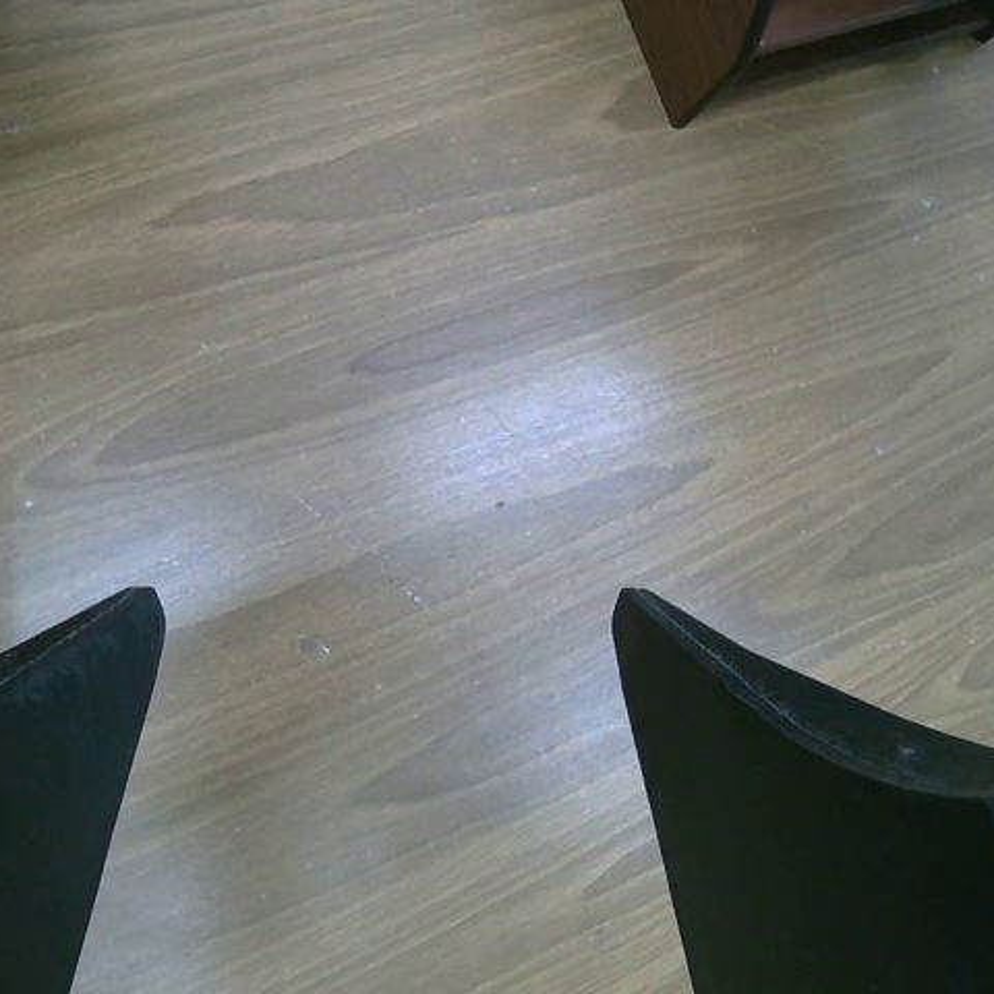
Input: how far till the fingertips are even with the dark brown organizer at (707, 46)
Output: Looks like 25.4 cm.
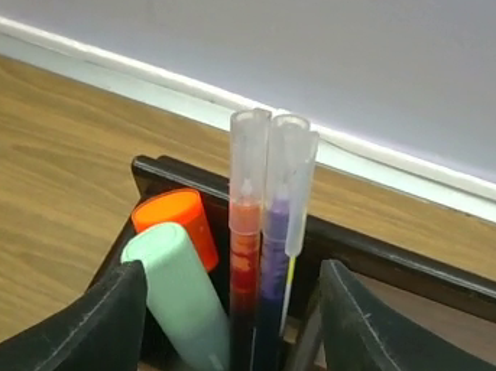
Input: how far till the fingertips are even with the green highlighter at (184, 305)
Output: Looks like 1.8 cm.
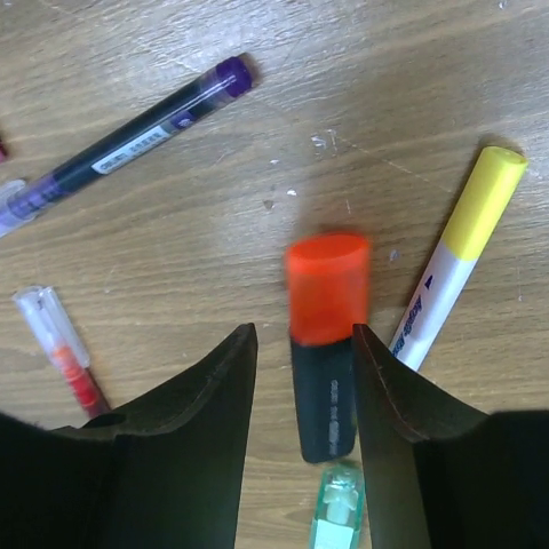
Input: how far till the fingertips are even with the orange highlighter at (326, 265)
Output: Looks like 0.9 cm.
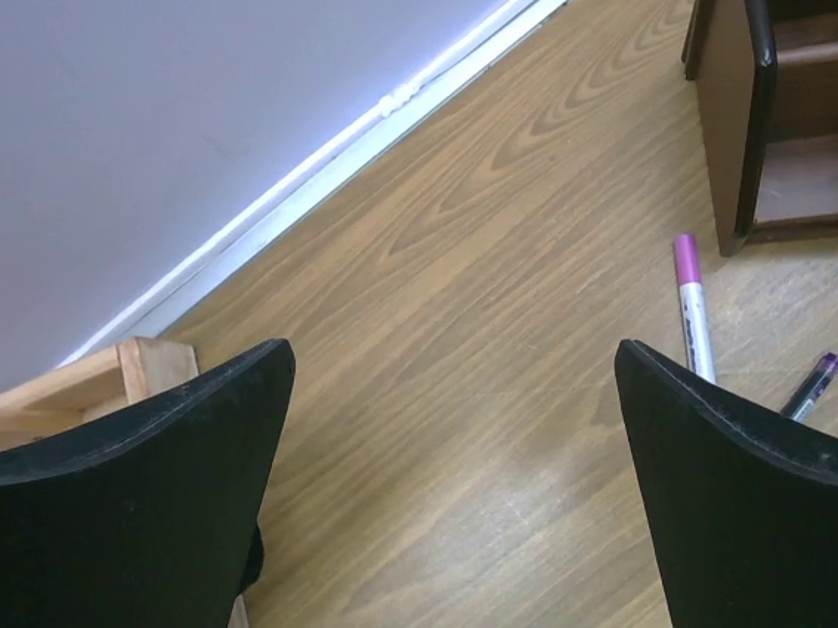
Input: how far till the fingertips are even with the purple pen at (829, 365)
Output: Looks like 8.3 cm.
